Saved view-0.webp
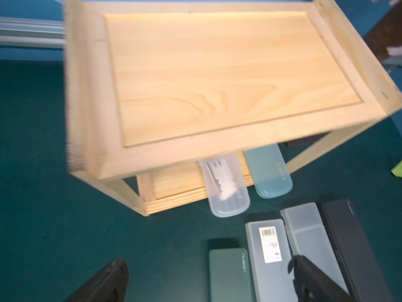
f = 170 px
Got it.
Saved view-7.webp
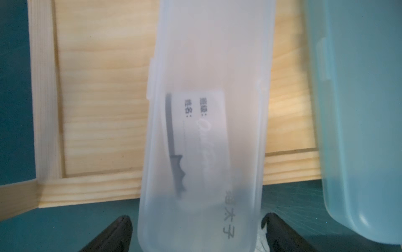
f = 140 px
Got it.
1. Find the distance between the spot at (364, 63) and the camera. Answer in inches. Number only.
3.5
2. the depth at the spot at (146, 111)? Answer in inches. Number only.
4.4
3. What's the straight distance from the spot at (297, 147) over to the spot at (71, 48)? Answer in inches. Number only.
7.6
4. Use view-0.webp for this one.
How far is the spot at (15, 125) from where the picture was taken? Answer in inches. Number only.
13.6
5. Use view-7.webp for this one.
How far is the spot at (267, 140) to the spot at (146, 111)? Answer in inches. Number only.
3.7
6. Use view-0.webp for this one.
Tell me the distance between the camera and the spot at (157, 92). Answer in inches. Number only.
5.8
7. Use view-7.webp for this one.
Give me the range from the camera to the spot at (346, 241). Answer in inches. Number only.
4.7
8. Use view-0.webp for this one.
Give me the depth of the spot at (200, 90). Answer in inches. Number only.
6.1
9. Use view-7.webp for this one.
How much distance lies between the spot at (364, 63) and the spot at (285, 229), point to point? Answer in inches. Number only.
4.2
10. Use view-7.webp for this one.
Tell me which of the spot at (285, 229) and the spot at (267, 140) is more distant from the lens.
spot at (267, 140)
